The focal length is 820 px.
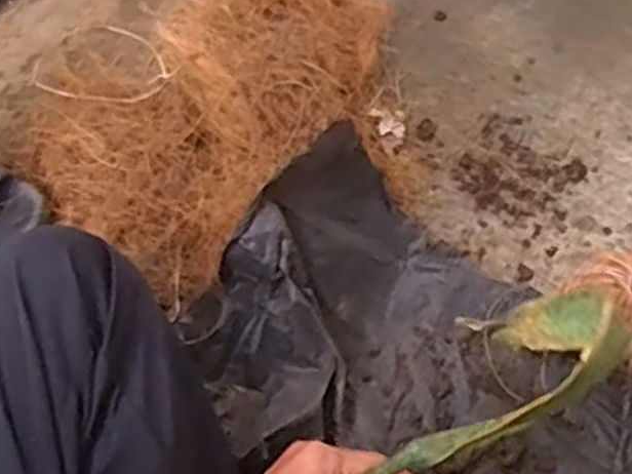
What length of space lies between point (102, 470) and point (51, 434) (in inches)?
1.50

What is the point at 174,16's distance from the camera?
32.83 inches

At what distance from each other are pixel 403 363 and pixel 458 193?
0.563 ft

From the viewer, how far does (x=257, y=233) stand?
64.4 centimetres

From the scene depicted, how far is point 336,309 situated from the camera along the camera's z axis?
0.681 metres

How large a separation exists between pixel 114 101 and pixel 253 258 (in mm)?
230

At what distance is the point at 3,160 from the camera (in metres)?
0.757

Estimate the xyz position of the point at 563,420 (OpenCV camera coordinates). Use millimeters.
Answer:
(190, 140, 670)

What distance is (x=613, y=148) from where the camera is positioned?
80.3 cm

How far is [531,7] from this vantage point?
884 mm

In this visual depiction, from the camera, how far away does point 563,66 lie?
0.847 metres

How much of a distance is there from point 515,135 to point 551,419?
0.273 metres

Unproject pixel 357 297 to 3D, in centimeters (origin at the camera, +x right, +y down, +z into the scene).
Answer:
(3.2, 4.8, 69.6)

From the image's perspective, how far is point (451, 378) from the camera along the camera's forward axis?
68.3cm

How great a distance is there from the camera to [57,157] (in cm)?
72.2

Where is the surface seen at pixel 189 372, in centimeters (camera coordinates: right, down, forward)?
(-10.4, 10.8, 65.9)
